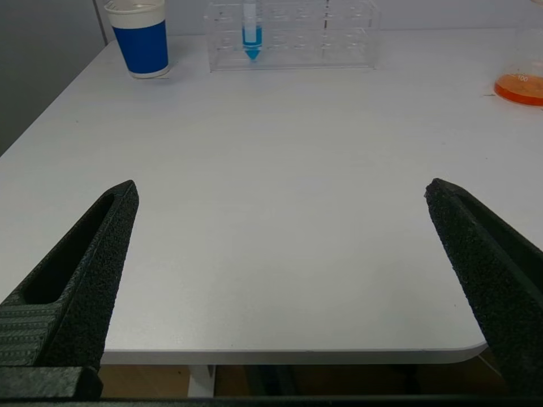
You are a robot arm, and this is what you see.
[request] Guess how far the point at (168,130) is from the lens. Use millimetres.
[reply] 416 mm
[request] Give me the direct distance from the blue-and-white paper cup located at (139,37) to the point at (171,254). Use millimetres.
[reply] 353 mm
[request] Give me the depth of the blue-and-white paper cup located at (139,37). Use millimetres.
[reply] 487 mm
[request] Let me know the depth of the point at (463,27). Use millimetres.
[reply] 678 mm
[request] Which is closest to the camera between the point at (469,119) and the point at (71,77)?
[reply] The point at (469,119)
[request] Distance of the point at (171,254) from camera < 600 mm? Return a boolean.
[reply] True
